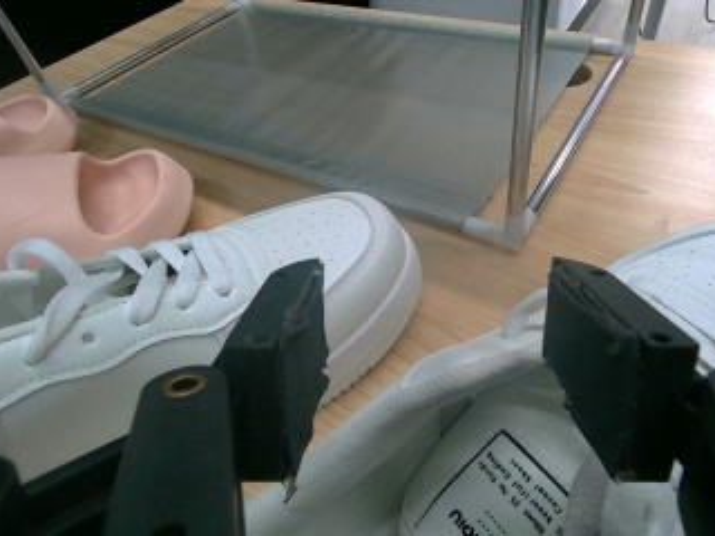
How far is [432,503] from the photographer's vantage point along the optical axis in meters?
0.14

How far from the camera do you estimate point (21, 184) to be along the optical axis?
0.938ft

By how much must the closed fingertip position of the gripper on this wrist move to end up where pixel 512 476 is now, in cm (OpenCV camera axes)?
(2.7, 5.3, 2.4)

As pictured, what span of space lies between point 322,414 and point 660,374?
0.595ft

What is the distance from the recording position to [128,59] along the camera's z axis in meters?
0.55

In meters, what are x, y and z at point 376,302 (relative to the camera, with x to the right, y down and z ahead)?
(0.009, 0.016, 0.219)

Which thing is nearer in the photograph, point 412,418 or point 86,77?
point 412,418

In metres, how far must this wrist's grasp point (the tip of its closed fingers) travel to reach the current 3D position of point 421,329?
0.14

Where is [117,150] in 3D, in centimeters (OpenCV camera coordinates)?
(-20.4, -10.0, 43.0)

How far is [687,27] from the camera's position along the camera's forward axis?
164.9 cm

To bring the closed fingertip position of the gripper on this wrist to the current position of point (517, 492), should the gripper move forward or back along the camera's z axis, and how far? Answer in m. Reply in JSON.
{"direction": "forward", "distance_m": 0.021}

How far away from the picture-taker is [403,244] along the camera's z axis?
0.23m

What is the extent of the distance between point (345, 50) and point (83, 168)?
0.28 metres

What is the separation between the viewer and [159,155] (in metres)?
0.33

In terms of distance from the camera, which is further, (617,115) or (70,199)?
(617,115)

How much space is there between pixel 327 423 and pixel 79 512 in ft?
0.55

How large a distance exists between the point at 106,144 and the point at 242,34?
8.43 inches

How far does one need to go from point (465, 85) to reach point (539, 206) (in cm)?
16.2

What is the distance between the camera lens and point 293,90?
0.45 metres

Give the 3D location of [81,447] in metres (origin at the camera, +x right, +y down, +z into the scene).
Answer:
(-0.093, 0.061, 0.171)

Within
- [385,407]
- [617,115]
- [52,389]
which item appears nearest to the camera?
[385,407]

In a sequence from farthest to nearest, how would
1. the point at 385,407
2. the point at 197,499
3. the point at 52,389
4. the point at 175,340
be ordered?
the point at 175,340 > the point at 52,389 > the point at 385,407 > the point at 197,499

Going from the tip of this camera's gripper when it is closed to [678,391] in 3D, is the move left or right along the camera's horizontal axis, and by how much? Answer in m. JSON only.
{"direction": "right", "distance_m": 0.028}

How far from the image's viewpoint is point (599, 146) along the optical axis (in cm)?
32.5

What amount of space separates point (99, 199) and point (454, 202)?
0.753 ft

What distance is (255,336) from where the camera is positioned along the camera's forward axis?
7.5 cm
